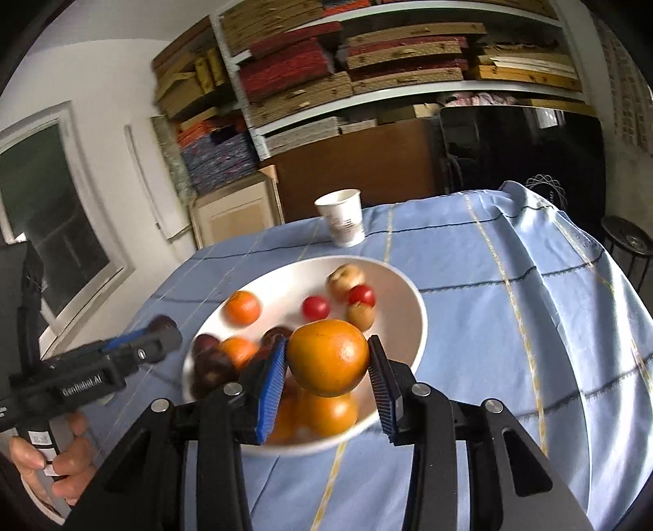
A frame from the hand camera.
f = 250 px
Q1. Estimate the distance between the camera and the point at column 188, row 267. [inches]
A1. Maybe 22.8 inches.

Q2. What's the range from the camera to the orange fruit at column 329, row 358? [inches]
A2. Estimated at 4.0 inches.

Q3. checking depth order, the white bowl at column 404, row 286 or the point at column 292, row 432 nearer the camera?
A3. The point at column 292, row 432 is closer to the camera.

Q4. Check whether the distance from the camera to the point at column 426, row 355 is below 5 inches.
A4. No

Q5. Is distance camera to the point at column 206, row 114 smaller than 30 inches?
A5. No

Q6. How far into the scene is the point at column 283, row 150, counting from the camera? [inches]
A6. It's roughly 47.3 inches from the lens.

